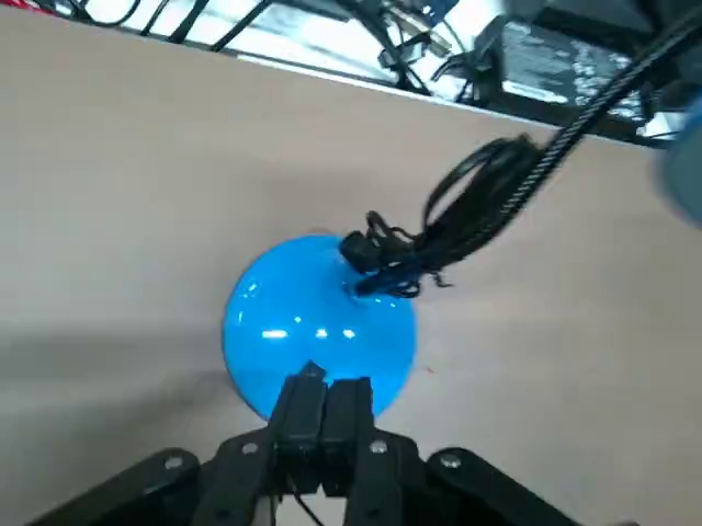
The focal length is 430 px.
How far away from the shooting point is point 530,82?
0.40 m

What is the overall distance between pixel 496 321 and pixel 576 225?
14.2cm

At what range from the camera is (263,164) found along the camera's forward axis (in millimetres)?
316

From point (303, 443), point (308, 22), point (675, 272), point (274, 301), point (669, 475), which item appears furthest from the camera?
point (675, 272)

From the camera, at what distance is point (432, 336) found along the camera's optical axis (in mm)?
338

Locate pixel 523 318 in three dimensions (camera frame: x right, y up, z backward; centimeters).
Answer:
(14.9, -4.5, -37.2)

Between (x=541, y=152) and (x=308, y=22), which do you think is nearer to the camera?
(x=541, y=152)

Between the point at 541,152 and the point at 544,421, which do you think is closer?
the point at 541,152

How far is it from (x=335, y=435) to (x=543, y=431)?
1.017 feet

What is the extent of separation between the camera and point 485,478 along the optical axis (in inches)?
3.59

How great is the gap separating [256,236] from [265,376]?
9.8 centimetres

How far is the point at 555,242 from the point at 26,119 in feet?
1.40

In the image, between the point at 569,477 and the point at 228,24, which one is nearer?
the point at 228,24

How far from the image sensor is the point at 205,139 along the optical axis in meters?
0.30

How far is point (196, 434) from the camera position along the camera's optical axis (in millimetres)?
267

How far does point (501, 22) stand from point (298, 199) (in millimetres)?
273

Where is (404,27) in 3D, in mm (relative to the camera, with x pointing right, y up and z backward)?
(45, 217, -380)

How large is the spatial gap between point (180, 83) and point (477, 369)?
1.039 feet

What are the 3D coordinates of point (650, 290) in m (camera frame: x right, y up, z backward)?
(0.306, -0.024, -0.434)

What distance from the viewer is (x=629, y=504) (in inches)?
14.68

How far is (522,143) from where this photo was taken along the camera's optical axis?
0.17 m

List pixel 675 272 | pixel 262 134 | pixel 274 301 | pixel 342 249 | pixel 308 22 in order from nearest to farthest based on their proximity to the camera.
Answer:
pixel 342 249 < pixel 274 301 < pixel 262 134 < pixel 308 22 < pixel 675 272

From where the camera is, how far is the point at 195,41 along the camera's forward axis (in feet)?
1.05
